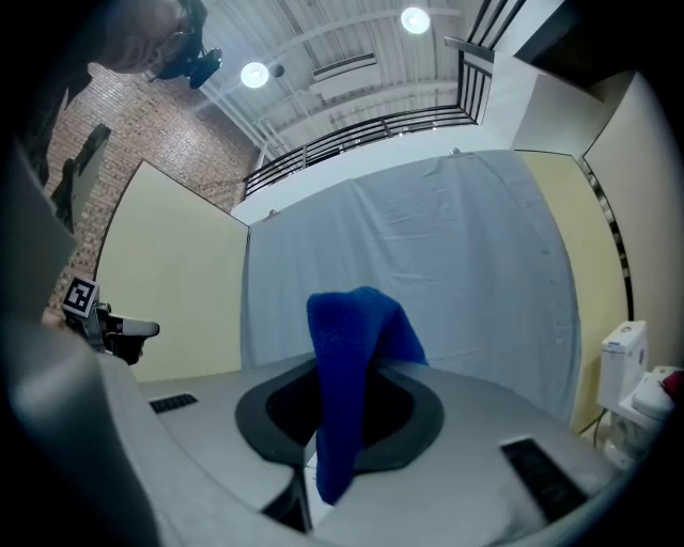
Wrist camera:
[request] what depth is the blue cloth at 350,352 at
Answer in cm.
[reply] 8.1cm
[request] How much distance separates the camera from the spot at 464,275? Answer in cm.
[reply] 53.2cm
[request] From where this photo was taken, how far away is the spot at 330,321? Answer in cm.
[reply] 8.6cm
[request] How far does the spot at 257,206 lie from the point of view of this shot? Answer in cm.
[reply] 204.0cm
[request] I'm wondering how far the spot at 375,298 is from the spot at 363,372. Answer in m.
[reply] 0.044m
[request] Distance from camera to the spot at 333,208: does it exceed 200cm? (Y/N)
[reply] N
